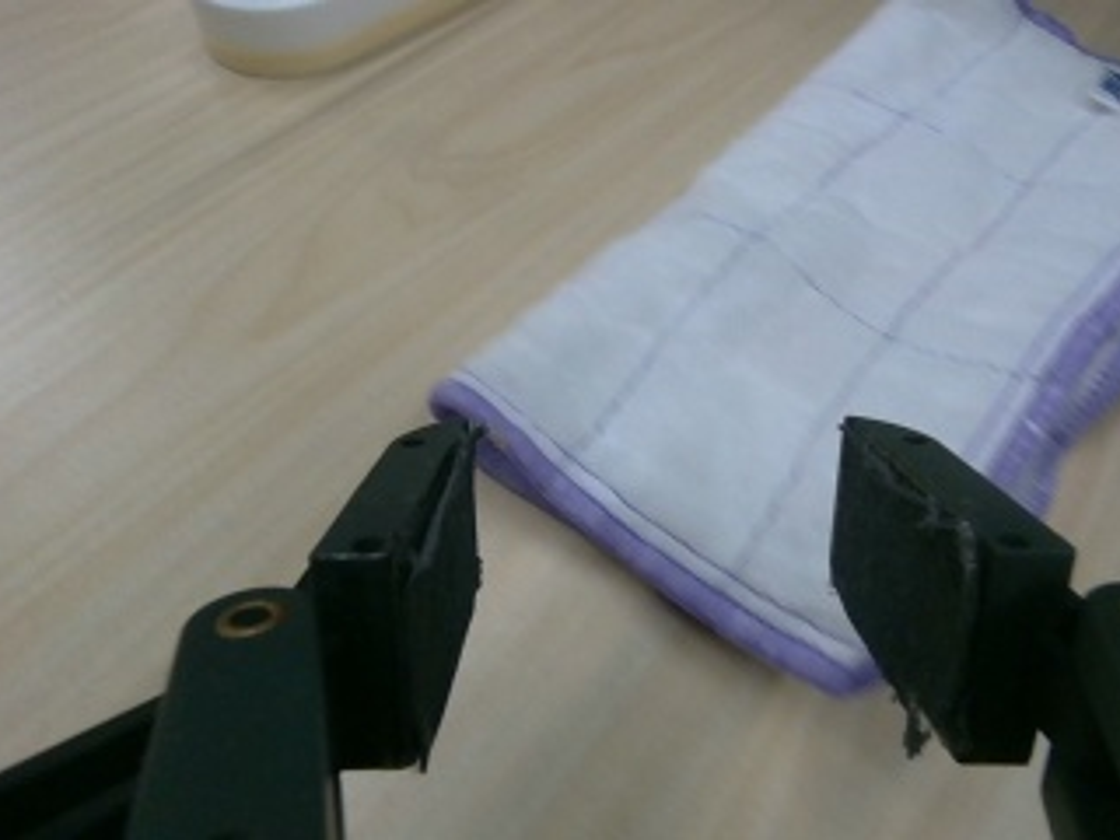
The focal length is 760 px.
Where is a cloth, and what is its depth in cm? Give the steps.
Position in the image: (904, 271)
Edges: (746, 138), (1063, 449)
Apparent span = sqrt((1063 - 746)**2 + (449 - 138)**2) = 444 px
Actual span ~ 12.6 cm
Depth = focal length * actual span / apparent span = 760 * 12.6 / 444 = 21.6 cm
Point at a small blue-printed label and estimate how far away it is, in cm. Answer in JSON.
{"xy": [1114, 82], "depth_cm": 26.1}
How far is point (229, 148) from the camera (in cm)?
24.6
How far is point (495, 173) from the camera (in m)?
0.244
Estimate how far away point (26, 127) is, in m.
0.249
